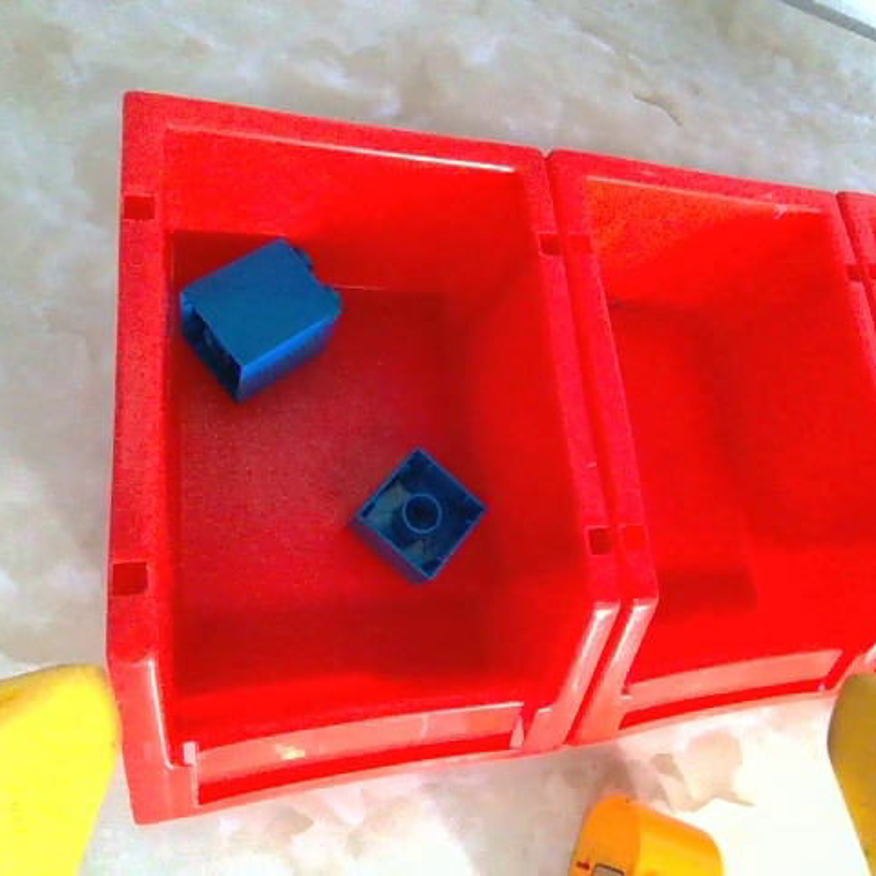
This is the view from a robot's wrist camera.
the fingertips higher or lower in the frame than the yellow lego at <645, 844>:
higher
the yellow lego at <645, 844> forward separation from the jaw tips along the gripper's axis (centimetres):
7
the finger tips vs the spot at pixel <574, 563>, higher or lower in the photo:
lower
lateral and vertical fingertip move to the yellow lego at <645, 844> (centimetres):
right by 5 / down by 13
